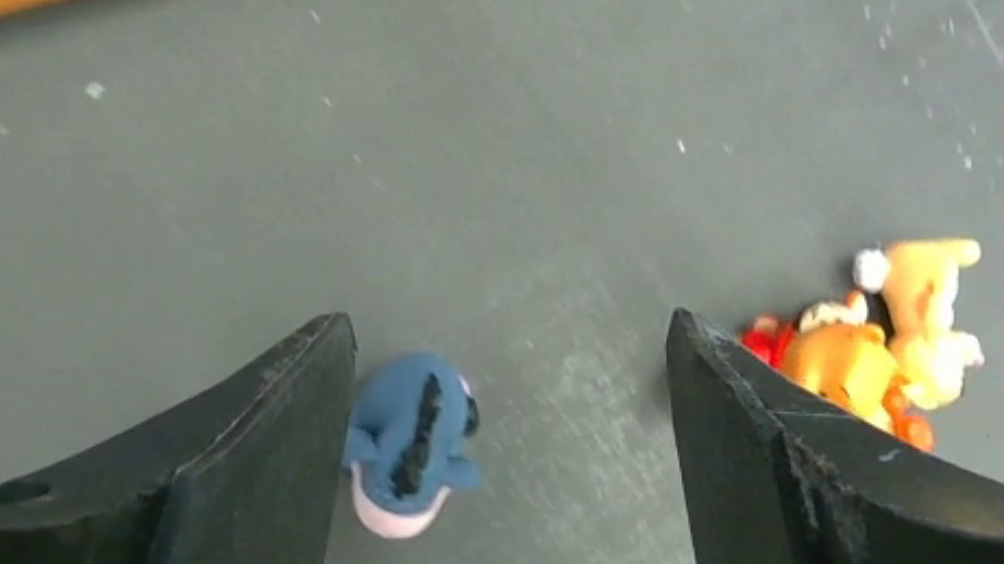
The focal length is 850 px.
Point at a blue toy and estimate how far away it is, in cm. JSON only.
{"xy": [414, 414], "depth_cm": 18.3}
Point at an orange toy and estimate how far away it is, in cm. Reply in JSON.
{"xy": [913, 277], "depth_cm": 25.1}
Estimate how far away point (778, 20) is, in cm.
29.5
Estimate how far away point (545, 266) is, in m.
0.239
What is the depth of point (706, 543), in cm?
11.9
